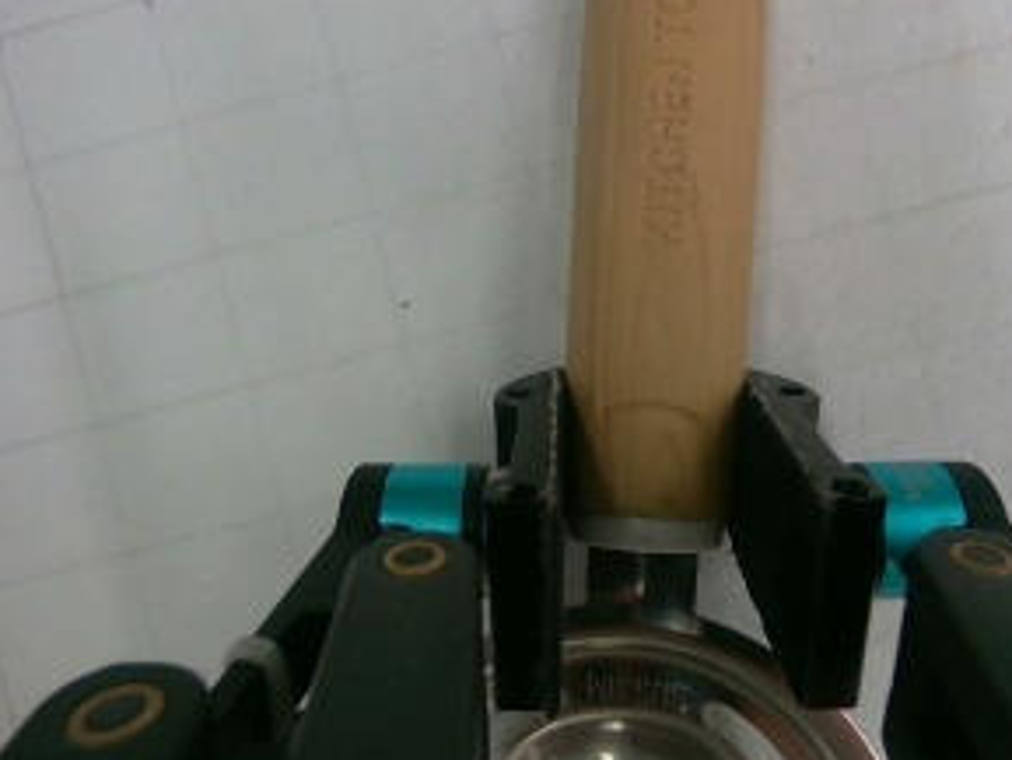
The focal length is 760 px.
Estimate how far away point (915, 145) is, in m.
0.107
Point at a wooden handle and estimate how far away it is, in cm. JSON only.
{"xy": [677, 36], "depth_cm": 8.5}
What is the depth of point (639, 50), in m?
0.086
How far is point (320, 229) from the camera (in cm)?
11.0
